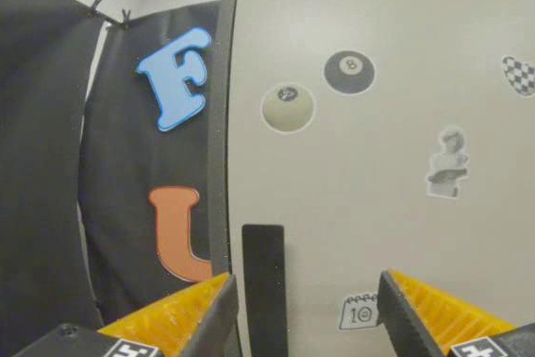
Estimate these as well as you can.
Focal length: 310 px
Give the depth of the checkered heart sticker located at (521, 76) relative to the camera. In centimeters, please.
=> 21.8cm
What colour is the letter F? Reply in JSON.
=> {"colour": "light blue"}
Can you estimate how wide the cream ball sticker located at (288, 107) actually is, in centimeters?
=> 4.3cm
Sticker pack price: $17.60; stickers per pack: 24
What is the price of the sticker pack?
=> The sticker pack costs $17.60.
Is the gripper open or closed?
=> The gripper is open.
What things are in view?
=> Letter cutouts, stickers, pale panel, black strip, dark fabric, gripper jaws
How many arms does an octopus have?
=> An octopus has eight arms.
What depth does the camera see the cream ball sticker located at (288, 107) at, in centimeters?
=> 24.3cm
